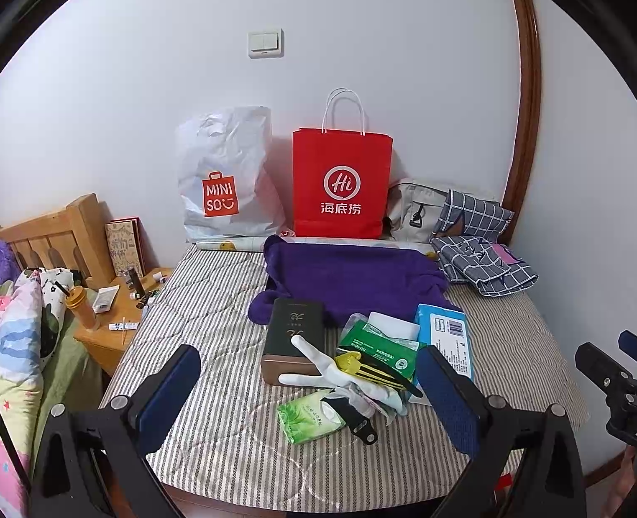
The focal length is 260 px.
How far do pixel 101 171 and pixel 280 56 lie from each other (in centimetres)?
70.2

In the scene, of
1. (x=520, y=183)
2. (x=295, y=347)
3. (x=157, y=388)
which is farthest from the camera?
(x=520, y=183)

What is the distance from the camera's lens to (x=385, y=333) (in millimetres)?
364

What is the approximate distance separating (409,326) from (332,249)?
28.2 cm

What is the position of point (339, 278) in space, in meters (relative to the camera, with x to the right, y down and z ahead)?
(0.045, 0.042, 0.537)

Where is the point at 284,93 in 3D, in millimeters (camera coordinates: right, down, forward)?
(-83, -432, 565)

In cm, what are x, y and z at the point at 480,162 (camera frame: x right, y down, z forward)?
(51.9, -31.5, 66.4)

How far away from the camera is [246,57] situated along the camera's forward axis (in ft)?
1.640

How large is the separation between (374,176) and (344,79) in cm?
28.0

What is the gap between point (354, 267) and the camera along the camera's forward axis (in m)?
0.570

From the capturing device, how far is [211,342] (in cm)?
38.7

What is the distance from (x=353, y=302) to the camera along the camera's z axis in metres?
0.478

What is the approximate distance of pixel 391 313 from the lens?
41.5cm

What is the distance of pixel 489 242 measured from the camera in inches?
23.02

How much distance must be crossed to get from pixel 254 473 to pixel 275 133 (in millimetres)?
718

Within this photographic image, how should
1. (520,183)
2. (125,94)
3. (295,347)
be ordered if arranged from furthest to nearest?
(520,183) → (125,94) → (295,347)

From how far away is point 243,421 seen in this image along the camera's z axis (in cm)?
27.9

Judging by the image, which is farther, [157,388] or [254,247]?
[254,247]

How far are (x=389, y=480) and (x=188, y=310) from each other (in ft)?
1.451

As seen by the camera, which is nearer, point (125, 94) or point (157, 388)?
point (157, 388)

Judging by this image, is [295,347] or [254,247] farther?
[254,247]

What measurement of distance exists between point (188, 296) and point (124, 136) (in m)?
0.593

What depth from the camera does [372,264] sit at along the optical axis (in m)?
0.579
